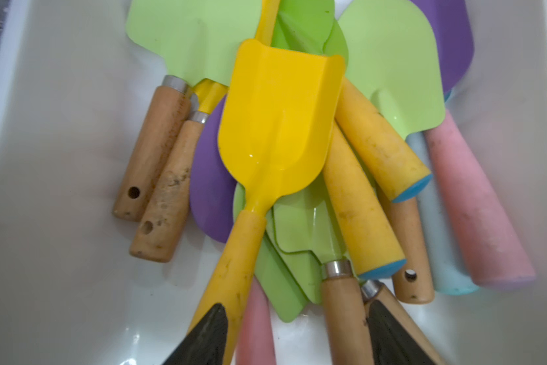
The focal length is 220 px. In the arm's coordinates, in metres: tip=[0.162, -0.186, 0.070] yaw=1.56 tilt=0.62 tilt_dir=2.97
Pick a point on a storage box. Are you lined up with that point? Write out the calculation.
Storage box: at (49, 196)
Where the gripper would land if it went straight down: (289, 285)
Offset right in the image ≈ -0.110 m
Offset up in the image ≈ 0.047 m
Image right, in the arm's axes = (cos(yaw), sin(yaw)) = (cos(1.56), sin(1.56)) = (0.011, 1.000)
Image up, in the arm's axes = (-sin(yaw), cos(yaw)) = (-1.000, 0.011)
Move = offset right · image right + offset up · image up = -0.110 · (0.011, 1.000) + 0.047 · (-1.000, 0.011) = (-0.048, -0.109) m
Target = tip + move = (0.162, -0.186) + (-0.048, -0.109) = (0.114, -0.295) m
Distance to move = √((-0.048)² + (-0.109)²) = 0.119 m
Lined up (within 0.02 m)? 0.119 ≥ 0.02, so no
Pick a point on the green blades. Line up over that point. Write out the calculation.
Green blades: at (304, 224)
Where the gripper would land if it went straight down: (289, 285)
Offset right in the image ≈ 0.009 m
Offset up in the image ≈ 0.034 m
Image right, in the arm's axes = (cos(yaw), sin(yaw)) = (cos(1.56), sin(1.56)) = (0.011, 1.000)
Image up, in the arm's axes = (-sin(yaw), cos(yaw)) = (-1.000, 0.011)
Move = offset right · image right + offset up · image up = 0.009 · (0.011, 1.000) + 0.034 · (-1.000, 0.011) = (-0.034, 0.009) m
Target = tip + move = (0.162, -0.186) + (-0.034, 0.009) = (0.128, -0.177) m
Distance to move = √((-0.034)² + 0.009²) = 0.035 m
Already lined up (within 0.02 m)? 0.035 ≥ 0.02, so no
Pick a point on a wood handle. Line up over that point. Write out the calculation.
Wood handle: at (345, 326)
Where the gripper would land if it went straight down: (289, 285)
Offset right in the image ≈ 0.028 m
Offset up in the image ≈ -0.016 m
Image right, in the arm's axes = (cos(yaw), sin(yaw)) = (cos(1.56), sin(1.56)) = (0.011, 1.000)
Image up, in the arm's axes = (-sin(yaw), cos(yaw)) = (-1.000, 0.011)
Move = offset right · image right + offset up · image up = 0.028 · (0.011, 1.000) + (-0.016) · (-1.000, 0.011) = (0.016, 0.028) m
Target = tip + move = (0.162, -0.186) + (0.016, 0.028) = (0.178, -0.158) m
Distance to move = √(0.016² + 0.028²) = 0.032 m
Already lined up (within 0.02 m)? 0.032 ≥ 0.02, so no
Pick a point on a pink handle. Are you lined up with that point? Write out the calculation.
Pink handle: at (257, 326)
Where the gripper would land if it went straight down: (289, 285)
Offset right in the image ≈ -0.019 m
Offset up in the image ≈ -0.017 m
Image right, in the arm's axes = (cos(yaw), sin(yaw)) = (cos(1.56), sin(1.56)) = (0.011, 1.000)
Image up, in the arm's axes = (-sin(yaw), cos(yaw)) = (-1.000, 0.011)
Move = offset right · image right + offset up · image up = -0.019 · (0.011, 1.000) + (-0.017) · (-1.000, 0.011) = (0.017, -0.019) m
Target = tip + move = (0.162, -0.186) + (0.017, -0.019) = (0.179, -0.205) m
Distance to move = √(0.017² + (-0.019)²) = 0.025 m
Lined up (within 0.02 m)? 0.025 ≥ 0.02, so no
